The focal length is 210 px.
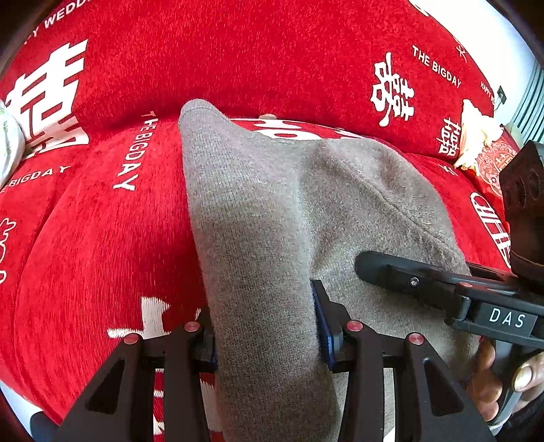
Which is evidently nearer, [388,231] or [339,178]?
[388,231]

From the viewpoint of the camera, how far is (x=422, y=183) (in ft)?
0.444

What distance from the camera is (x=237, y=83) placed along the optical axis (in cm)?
31.4

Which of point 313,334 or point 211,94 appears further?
point 211,94

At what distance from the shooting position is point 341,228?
0.453 ft

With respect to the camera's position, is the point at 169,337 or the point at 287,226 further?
the point at 287,226

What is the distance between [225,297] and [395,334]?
10.6 centimetres

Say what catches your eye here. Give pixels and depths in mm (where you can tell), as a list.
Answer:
- red sofa cover (102, 237): 152 mm
- pale cushion (475, 139)
- grey-brown knitted garment (272, 210): 117 mm

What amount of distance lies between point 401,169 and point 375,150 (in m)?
0.040

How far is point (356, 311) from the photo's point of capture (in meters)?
0.112

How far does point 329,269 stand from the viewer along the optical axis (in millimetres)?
124

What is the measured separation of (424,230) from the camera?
0.111 meters

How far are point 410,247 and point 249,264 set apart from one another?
0.354 ft

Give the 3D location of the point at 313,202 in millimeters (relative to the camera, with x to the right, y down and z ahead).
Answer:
(29, -22, 150)

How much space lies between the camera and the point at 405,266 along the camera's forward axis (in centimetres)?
9.9

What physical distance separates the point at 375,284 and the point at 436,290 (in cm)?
4.0

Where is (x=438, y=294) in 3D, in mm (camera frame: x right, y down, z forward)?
(83, 32, 78)

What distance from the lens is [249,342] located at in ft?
0.243
